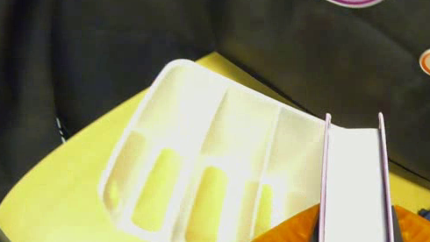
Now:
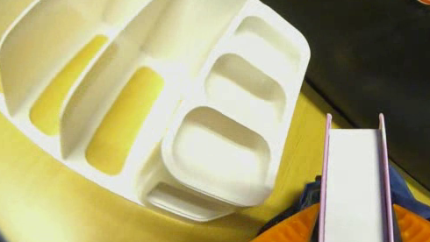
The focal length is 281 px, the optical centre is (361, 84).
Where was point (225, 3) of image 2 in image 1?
[310, 130]
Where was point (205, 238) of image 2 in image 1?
out of view
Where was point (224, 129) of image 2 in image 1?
hidden
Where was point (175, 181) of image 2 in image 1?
out of view
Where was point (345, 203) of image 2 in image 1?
on the gripper
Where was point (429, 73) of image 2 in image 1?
out of view
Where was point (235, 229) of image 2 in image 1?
out of view
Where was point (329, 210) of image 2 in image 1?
on the gripper
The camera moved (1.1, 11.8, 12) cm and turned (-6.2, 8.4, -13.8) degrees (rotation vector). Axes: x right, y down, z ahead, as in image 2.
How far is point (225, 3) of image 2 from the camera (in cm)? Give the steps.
Same point in image 1: (310, 130)
Lens distortion: too large to triangulate
Estimated depth ~ 29.8 cm
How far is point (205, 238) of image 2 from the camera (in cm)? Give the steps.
Same point in image 1: out of view, so can't triangulate
Estimated depth ~ 25.5 cm
